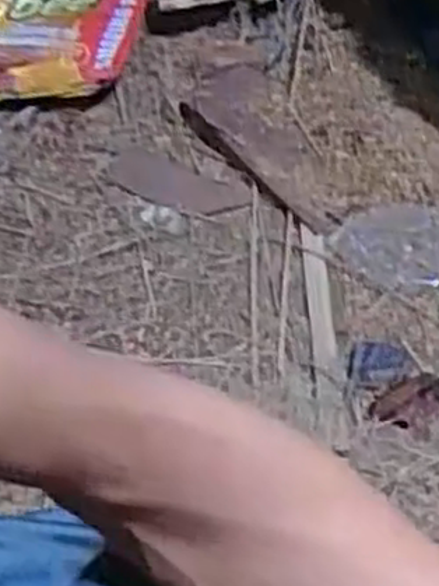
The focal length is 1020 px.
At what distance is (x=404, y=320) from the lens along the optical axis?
103.6 centimetres

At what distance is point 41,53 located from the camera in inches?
45.27

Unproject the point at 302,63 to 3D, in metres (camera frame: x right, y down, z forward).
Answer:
(0.096, -0.263, 1.162)

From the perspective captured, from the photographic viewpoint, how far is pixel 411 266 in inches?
41.30

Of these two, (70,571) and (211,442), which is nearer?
(211,442)

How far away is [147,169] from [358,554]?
79.0cm

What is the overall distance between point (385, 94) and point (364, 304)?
276mm

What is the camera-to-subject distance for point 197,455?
0.365 m

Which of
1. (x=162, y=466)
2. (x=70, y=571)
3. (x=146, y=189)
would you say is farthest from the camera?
(x=146, y=189)

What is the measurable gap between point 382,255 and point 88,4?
459 millimetres

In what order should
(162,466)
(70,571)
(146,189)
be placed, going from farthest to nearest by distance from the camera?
(146,189) → (70,571) → (162,466)

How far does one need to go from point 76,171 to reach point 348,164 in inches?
11.63

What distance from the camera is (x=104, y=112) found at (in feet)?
3.698

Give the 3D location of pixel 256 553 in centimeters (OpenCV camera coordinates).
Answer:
(1.3, 9.2, 36.5)

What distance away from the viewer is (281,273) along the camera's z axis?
1.054 metres

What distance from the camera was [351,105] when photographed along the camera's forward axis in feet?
3.759

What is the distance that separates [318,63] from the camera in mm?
1161

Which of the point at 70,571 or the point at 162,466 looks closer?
the point at 162,466

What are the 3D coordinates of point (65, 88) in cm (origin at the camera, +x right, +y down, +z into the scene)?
(-16.9, -22.5, 113.3)

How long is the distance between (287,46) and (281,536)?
893mm

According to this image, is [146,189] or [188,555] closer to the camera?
[188,555]

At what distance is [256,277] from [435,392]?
0.221 m

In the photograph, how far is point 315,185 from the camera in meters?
1.098
